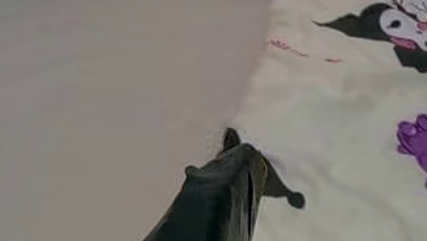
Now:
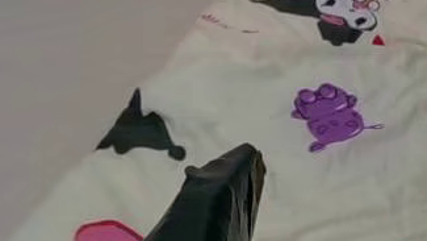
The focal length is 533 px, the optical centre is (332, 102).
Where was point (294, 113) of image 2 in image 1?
[400, 148]
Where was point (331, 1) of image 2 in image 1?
[396, 23]
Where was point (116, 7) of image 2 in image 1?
[165, 32]
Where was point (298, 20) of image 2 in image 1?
[372, 45]
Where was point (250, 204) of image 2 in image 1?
on the gripper
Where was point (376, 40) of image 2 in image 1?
out of view
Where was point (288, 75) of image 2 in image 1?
[382, 106]
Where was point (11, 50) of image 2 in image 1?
[66, 84]
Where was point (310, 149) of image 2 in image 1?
out of view
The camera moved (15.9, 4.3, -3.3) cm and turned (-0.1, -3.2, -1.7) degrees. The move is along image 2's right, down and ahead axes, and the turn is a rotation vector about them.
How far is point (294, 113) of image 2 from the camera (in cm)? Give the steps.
In image 1: (400, 148)
Lens distortion: small
With the camera's turn undone = (400, 148) rotated by (0.1, 3.2, 1.7) degrees = (429, 150)
Disparity in x = 429 - 294 = 135 px
Pixels from centre = 429 - 332 = 97 px
Depth = (focal length * move right - pixels from centre * move ahead) / disparity = (533 * 15.9 - 97 * (-3.3)) / 135 = (8474.7 - (-320.1)) / 135 = 8794.8 / 135 = 65.1 cm
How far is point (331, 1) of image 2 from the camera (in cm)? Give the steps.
In image 1: (396, 23)
Lens distortion: small
With the camera's turn undone = (396, 23) rotated by (0.1, 3.2, 1.7) degrees = (429, 24)
Disparity in x = 429 - 331 = 98 px
Pixels from centre = 429 - 332 = 97 px
Depth = (focal length * move right - pixels from centre * move ahead) / disparity = (533 * 15.9 - 97 * (-3.3)) / 98 = (8474.7 - (-320.1)) / 98 = 8794.8 / 98 = 89.7 cm
